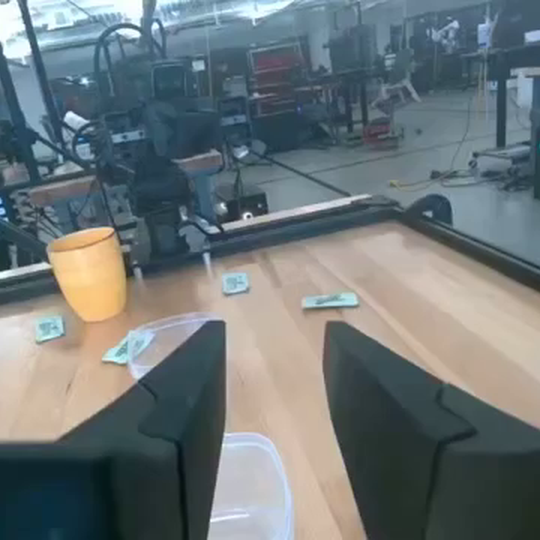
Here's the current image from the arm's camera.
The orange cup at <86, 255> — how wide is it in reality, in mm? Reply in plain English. Best guess: 79 millimetres.
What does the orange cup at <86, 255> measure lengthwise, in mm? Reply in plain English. I make the orange cup at <86, 255> about 119 millimetres.
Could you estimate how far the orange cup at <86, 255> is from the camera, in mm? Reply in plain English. Around 574 millimetres.
